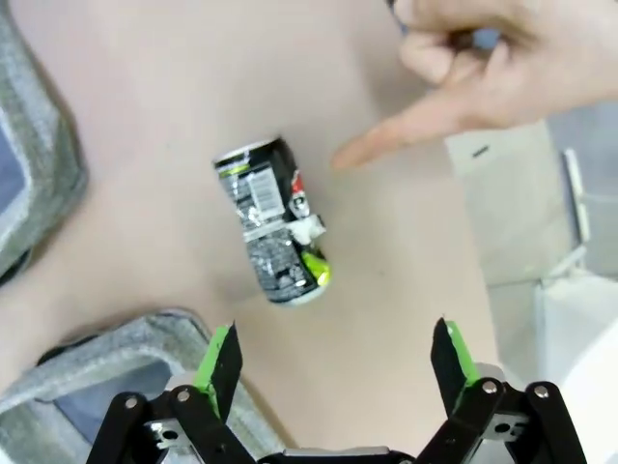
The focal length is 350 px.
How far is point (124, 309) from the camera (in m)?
0.254
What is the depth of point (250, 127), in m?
0.248
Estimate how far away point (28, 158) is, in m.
0.156
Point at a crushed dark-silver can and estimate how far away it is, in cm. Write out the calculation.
Location: (272, 235)
Edge pixels: (249, 145), (309, 300)
Size in the image = sqrt((309 - 249)^2 + (300 - 145)^2) = 166 px
True size ≈ 10.8 cm
Distance = focal length * true size / size in the image = 350 * 10.8 / 166 = 22.8 cm
